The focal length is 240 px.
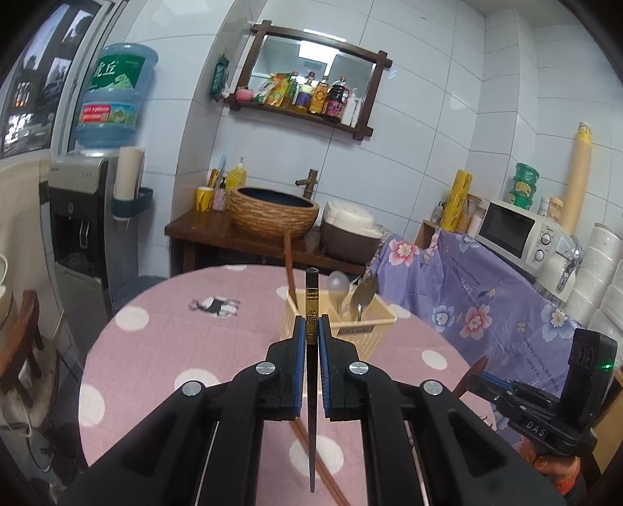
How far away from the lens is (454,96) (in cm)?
102.9

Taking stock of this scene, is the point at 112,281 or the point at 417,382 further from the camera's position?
the point at 112,281

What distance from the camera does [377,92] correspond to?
1020 mm

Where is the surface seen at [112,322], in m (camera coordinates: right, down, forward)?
(-0.360, 0.109, 0.307)

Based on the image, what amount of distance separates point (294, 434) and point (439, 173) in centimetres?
148.0

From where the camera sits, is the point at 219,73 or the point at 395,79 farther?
the point at 395,79

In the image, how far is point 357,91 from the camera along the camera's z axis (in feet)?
3.352

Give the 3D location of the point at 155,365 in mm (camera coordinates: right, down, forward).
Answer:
(-237, 157, 279)

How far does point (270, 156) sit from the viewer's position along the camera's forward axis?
1.124 metres

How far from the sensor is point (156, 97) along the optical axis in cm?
59.6

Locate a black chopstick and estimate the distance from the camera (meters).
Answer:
(312, 311), 0.119 meters

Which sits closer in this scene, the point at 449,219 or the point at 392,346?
the point at 392,346

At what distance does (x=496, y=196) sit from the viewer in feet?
3.181

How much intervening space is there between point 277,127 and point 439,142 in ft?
3.098

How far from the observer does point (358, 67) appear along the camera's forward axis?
957 millimetres

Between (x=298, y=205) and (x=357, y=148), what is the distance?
0.451 metres

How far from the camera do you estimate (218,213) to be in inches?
40.78

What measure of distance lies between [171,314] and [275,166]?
0.961m
